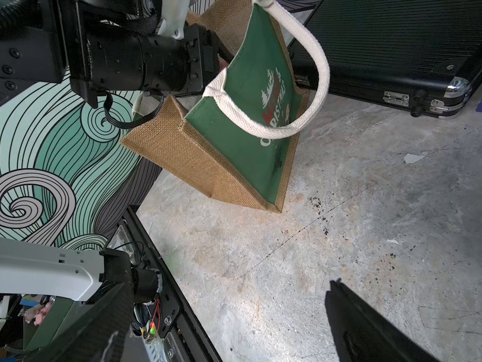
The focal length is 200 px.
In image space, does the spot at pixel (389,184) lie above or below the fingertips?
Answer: Above.
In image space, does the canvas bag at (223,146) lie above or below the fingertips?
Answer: Above.
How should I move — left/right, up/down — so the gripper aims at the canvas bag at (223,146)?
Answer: Left: 0.2 centimeters / up: 0.9 centimeters.
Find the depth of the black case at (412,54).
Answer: ~27.5 centimeters.
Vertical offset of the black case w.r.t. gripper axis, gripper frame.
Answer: Up: 10.6 centimeters.
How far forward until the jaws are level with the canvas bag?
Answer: ~18.0 centimeters.
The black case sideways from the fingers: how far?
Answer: Right: 25.4 centimeters.
